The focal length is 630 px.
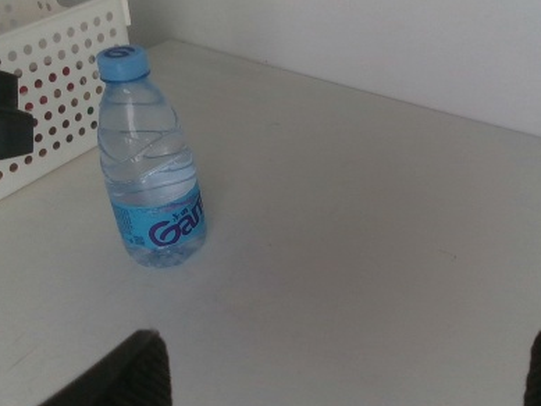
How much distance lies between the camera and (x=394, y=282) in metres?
0.46

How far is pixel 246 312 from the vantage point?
0.44 metres

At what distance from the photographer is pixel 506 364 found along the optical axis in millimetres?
383

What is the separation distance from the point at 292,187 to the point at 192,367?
0.730ft

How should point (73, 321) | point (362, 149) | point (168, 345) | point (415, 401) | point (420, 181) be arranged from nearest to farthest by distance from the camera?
point (415, 401)
point (168, 345)
point (73, 321)
point (420, 181)
point (362, 149)

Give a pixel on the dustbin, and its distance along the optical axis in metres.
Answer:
(24,50), 0.547 metres

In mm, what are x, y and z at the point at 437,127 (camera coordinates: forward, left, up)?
(656, -176, 80)

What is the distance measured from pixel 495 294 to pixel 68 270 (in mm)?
322

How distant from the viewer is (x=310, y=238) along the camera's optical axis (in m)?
0.51

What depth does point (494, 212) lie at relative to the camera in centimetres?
52.0

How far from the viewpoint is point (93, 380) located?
3.76 inches

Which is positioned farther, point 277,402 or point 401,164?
point 401,164

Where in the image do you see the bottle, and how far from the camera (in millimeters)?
(149, 163), 438 millimeters

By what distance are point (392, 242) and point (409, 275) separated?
0.140ft

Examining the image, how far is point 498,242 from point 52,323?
1.106 ft

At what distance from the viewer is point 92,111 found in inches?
25.06

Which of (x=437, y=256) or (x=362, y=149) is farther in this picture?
(x=362, y=149)

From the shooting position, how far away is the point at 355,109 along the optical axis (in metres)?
0.71

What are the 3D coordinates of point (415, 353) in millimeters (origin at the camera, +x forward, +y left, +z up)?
(397, -92, -96)
